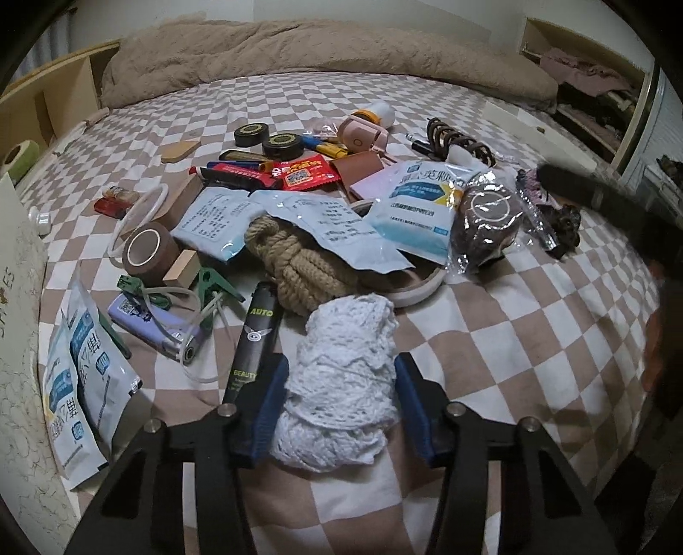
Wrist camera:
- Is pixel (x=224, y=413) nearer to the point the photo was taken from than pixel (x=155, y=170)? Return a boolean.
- true
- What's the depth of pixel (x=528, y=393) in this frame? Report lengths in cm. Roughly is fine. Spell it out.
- twelve centimetres
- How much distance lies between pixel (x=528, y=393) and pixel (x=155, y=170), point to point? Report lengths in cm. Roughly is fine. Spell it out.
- forty-five centimetres
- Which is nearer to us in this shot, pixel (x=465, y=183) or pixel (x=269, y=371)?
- pixel (x=269, y=371)
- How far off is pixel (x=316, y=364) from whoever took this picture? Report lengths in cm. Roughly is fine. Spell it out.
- ten centimetres
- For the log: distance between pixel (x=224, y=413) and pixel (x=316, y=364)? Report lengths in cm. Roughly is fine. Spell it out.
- four centimetres
